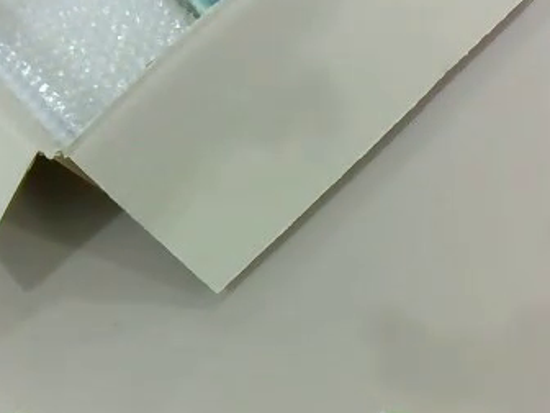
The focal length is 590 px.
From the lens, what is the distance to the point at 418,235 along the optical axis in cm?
37.2

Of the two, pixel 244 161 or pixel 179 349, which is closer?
pixel 244 161

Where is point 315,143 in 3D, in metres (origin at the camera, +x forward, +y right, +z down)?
(0.350, 0.024, -0.038)

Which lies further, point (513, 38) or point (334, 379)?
point (513, 38)

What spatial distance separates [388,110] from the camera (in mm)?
365

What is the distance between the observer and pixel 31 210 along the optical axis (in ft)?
1.26

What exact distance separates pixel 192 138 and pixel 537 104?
0.24 metres

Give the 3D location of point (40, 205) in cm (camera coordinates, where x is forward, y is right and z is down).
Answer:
(38.6, -16.1, -0.3)

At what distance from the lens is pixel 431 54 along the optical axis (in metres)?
0.36

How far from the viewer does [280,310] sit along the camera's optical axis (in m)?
0.37

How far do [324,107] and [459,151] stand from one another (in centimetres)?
10.1

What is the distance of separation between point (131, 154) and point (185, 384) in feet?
0.50

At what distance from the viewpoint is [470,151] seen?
380 mm

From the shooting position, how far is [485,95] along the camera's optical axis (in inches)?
15.24

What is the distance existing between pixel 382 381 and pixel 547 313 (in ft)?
0.40

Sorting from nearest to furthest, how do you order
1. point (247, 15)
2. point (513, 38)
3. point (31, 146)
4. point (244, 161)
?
point (31, 146) → point (247, 15) → point (244, 161) → point (513, 38)

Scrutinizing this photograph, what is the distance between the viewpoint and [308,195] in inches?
14.18

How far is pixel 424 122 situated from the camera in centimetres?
38.5

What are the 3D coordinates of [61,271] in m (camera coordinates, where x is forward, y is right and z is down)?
(0.377, -0.143, 0.041)

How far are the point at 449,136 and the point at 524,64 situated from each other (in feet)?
0.27

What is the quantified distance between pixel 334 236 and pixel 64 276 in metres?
0.18

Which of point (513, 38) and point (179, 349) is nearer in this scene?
point (179, 349)

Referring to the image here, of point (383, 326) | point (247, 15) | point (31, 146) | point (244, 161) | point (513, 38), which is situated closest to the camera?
point (31, 146)
